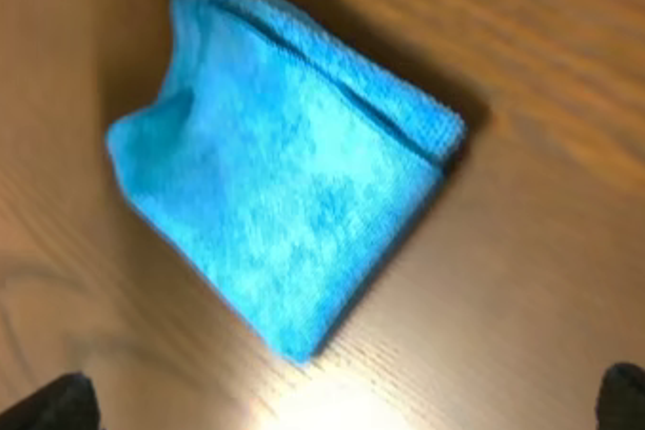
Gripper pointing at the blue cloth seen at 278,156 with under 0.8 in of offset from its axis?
No
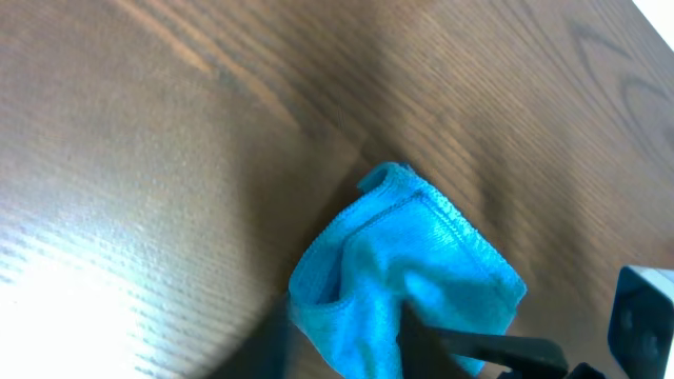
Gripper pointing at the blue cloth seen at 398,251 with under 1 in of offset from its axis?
No
